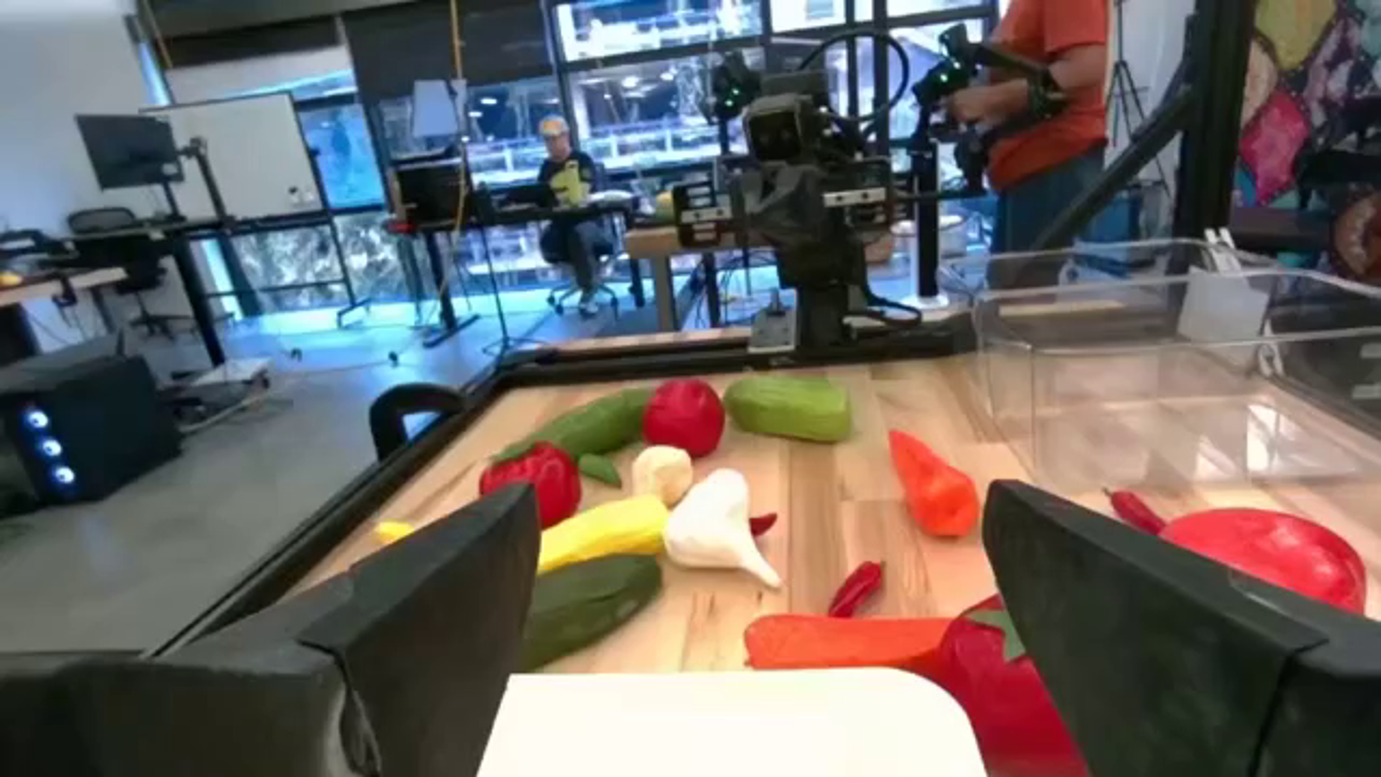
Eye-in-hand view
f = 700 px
Q: Does moving the orange-red pepper at (941, 495) rightward, as the camera sees it, eat into the gap between it and the big red pepper at (682, 417)?
A: no
Q: A bar sliding in from the right side of the image would reach which one last, the orange-red pepper at (941, 495) or the big red pepper at (682, 417)?
A: the big red pepper
